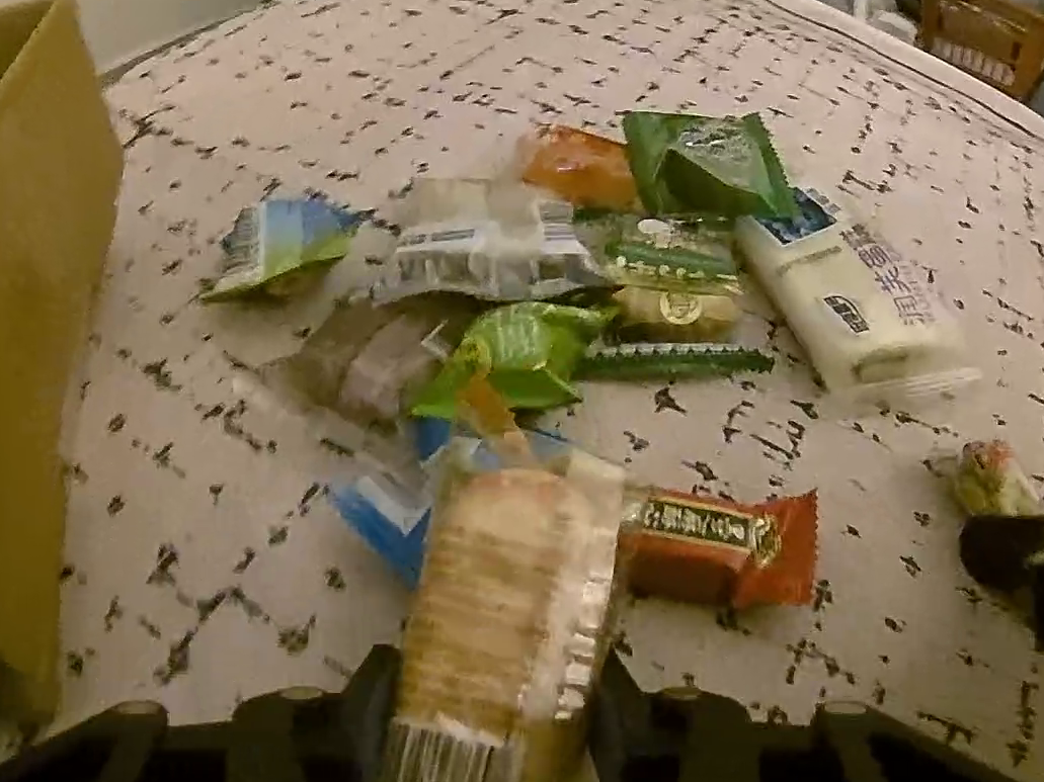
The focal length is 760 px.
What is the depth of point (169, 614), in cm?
17.2
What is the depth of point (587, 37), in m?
0.376
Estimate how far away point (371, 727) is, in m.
0.105
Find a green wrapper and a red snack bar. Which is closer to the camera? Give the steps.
Green wrapper: pixel (691, 165), depth ≈ 24.2 cm
Red snack bar: pixel (691, 548), depth ≈ 17.2 cm
Comparison: 17.2 < 24.2
Closer to the camera: red snack bar
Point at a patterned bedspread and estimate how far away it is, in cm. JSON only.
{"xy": [212, 581], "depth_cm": 17.8}
